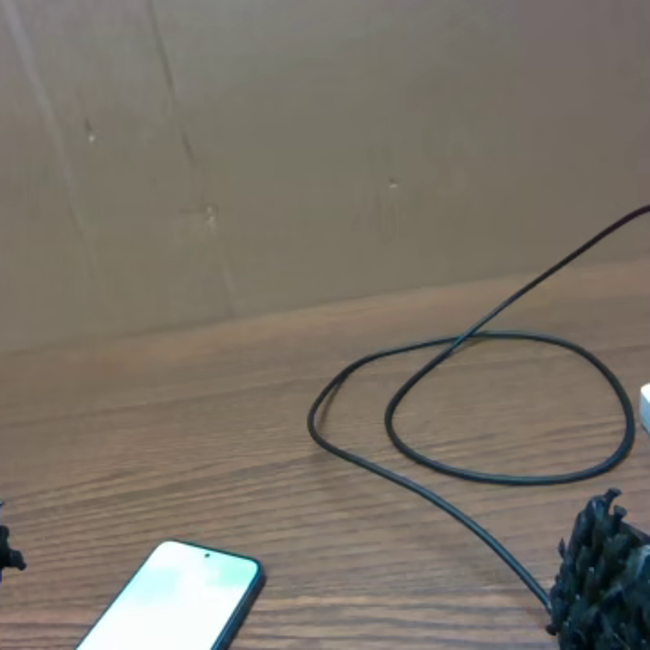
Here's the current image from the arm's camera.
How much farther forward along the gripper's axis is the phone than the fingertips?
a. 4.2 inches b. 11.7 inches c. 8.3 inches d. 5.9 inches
d. 5.9 inches
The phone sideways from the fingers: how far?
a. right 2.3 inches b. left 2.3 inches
b. left 2.3 inches
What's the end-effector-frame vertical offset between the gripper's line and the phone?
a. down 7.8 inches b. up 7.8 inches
a. down 7.8 inches
